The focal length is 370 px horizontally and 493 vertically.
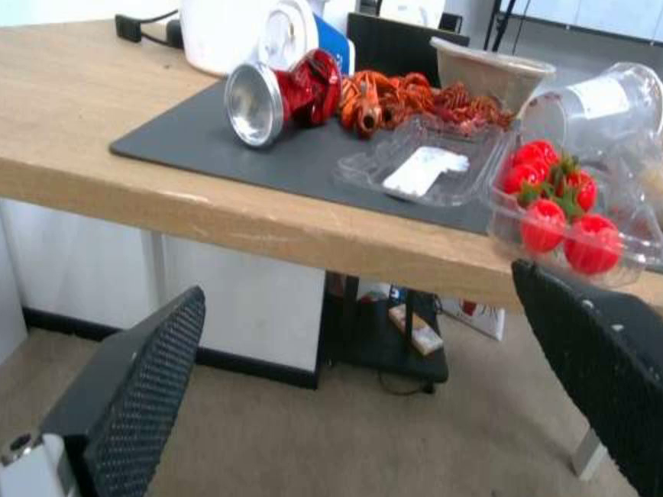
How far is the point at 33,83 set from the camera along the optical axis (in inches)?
13.63

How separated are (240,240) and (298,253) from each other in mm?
36

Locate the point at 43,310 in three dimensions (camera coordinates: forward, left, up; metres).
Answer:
(1.088, 0.859, -0.139)

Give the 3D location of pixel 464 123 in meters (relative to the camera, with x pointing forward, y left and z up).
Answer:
(0.401, -0.142, 0.100)

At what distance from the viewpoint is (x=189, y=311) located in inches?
4.13

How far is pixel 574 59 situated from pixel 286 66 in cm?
293.3

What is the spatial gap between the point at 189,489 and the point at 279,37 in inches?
30.46

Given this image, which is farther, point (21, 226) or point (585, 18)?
point (585, 18)

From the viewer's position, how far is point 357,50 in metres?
0.678

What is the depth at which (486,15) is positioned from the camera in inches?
95.54

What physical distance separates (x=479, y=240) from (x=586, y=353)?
16.0cm

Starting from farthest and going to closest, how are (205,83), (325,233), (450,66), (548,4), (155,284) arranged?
(548,4) → (155,284) → (450,66) → (205,83) → (325,233)

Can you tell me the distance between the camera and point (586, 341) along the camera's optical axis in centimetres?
8.5

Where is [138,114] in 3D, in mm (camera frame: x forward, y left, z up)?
(325, 169, 88)

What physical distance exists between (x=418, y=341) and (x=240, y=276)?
582 millimetres

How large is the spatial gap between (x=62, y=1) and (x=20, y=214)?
0.463 meters

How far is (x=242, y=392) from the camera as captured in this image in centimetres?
105.8

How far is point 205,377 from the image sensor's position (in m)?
1.072

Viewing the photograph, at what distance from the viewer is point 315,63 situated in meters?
0.338

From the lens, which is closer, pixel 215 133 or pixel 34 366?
pixel 215 133

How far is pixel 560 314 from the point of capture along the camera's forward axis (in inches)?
3.72

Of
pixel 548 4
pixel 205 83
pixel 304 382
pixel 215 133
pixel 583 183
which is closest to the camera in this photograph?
pixel 583 183

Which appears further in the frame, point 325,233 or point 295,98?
point 295,98
